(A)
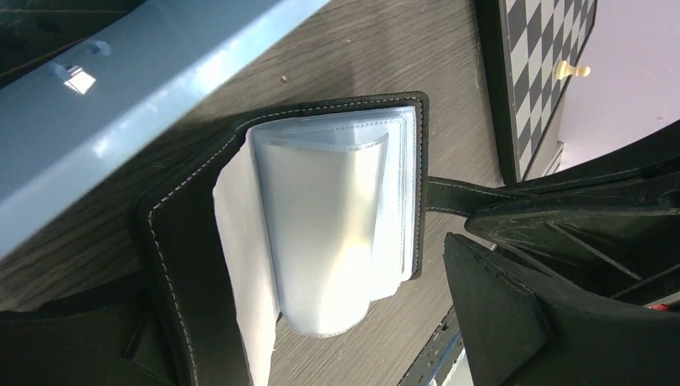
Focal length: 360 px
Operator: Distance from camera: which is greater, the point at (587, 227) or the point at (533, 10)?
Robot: As for the point at (587, 227) and the point at (533, 10), the farther away is the point at (533, 10).
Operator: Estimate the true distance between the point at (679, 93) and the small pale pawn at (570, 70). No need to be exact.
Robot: The point at (679, 93) and the small pale pawn at (570, 70) are 27 centimetres apart.
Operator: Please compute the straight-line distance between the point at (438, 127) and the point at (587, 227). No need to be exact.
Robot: Measured point to point, the point at (438, 127) and the point at (587, 227) are 13 centimetres apart.
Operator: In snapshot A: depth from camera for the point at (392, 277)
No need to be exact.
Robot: From the lens, the point at (392, 277) is about 17 centimetres away.
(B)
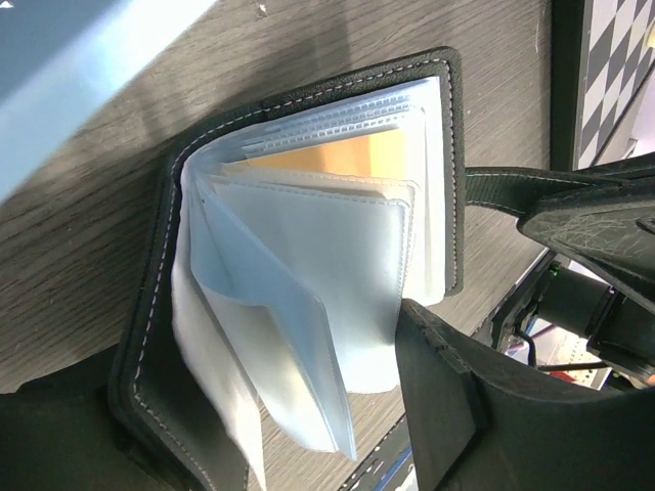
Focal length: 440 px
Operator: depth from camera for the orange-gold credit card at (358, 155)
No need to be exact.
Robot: The orange-gold credit card at (358, 155) appears at a camera distance of 12 centimetres.
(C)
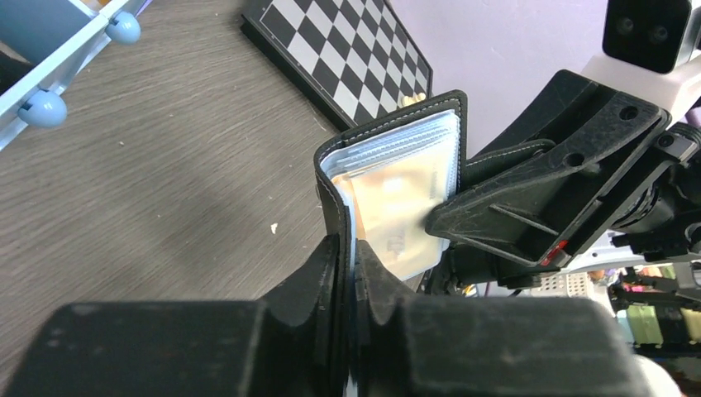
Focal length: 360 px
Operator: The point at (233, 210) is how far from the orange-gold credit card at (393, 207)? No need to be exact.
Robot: Straight-line distance, the orange-gold credit card at (393, 207) to the point at (233, 210): 17 centimetres.
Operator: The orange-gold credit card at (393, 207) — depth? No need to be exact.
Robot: From where the picture was taken, the orange-gold credit card at (393, 207) is about 16 centimetres away.
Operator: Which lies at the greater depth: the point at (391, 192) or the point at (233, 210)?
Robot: Given the point at (391, 192) and the point at (233, 210), the farther one from the lens is the point at (233, 210).
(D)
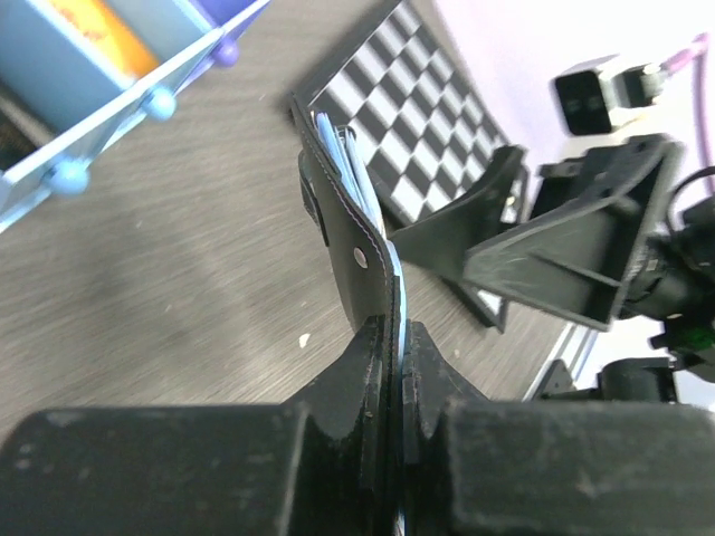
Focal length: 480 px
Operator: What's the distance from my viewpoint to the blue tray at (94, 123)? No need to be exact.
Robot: The depth of the blue tray at (94, 123) is 22 centimetres.
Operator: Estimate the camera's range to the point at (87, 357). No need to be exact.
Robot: The depth at the point at (87, 357) is 26 centimetres.
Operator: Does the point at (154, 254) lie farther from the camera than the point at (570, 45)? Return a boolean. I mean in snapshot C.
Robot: False
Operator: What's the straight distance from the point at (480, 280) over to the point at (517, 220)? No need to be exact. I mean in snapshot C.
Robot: The real-world distance between the point at (480, 280) and the point at (517, 220) is approximately 35 centimetres.
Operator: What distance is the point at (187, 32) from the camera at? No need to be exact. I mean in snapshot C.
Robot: The depth at the point at (187, 32) is 29 centimetres.
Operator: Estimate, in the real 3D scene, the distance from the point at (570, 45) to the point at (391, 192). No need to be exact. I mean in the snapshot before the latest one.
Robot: The point at (570, 45) and the point at (391, 192) sit about 62 centimetres from each other.
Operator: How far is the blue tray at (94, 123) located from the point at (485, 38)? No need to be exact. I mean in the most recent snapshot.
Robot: Going straight from the blue tray at (94, 123) to the point at (485, 38) covers 65 centimetres.
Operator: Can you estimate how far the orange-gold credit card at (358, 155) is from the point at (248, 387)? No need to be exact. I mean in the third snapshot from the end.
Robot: The distance of the point at (248, 387) from the orange-gold credit card at (358, 155) is about 7 centimetres.
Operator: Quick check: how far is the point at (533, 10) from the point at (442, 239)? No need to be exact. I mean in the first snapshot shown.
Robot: A string stretched from the point at (533, 10) to the point at (442, 239) would measure 21 centimetres.
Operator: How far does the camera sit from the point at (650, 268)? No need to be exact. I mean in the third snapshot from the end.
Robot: Seen from the camera, the point at (650, 268) lies at a depth of 16 centimetres.
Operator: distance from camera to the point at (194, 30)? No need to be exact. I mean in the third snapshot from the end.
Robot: Measured from the camera, the point at (194, 30) is 11 centimetres away.
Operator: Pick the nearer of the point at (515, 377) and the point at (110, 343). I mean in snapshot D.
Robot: In the comparison between the point at (515, 377) and the point at (110, 343), the closer to the camera is the point at (110, 343).
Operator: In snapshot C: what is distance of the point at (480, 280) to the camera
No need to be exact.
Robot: The estimated depth of the point at (480, 280) from the camera is 51 centimetres.
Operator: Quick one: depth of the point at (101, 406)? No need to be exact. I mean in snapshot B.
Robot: The point at (101, 406) has a depth from the camera of 7 centimetres.
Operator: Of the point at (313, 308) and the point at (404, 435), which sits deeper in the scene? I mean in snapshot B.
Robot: Looking at the point at (313, 308) and the point at (404, 435), the one further back is the point at (404, 435).
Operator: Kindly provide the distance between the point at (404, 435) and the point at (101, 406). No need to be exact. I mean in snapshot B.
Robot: The point at (101, 406) lies at a distance from the point at (404, 435) of about 34 centimetres.
